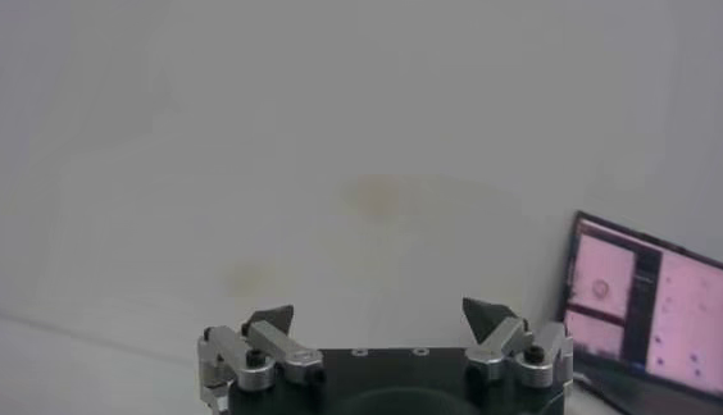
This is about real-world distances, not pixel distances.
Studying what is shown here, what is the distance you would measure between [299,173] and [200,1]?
0.301 m

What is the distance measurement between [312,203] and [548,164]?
0.404 m

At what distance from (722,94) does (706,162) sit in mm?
129

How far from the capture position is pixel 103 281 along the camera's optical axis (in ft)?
1.998

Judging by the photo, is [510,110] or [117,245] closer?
[117,245]

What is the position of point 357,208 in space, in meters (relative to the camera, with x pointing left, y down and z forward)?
(0.007, 0.001, 0.666)

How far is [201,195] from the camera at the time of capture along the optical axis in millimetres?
635

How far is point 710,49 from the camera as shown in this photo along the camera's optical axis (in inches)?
30.34

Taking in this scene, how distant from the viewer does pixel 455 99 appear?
69.0 cm

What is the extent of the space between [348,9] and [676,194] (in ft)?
2.176

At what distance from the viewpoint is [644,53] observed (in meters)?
0.747

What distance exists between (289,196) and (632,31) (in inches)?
26.22

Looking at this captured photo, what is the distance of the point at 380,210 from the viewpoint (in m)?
0.672

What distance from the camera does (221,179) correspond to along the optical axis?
2.093ft

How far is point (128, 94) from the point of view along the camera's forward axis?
0.626 m

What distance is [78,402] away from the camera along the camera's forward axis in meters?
0.443

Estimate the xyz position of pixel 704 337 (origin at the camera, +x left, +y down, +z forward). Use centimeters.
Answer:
(-60.1, 22.8, 73.1)

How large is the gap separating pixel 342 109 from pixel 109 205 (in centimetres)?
37.6

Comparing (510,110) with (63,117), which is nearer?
(63,117)

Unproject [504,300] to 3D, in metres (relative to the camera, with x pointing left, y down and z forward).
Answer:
(-0.239, 0.156, 0.705)
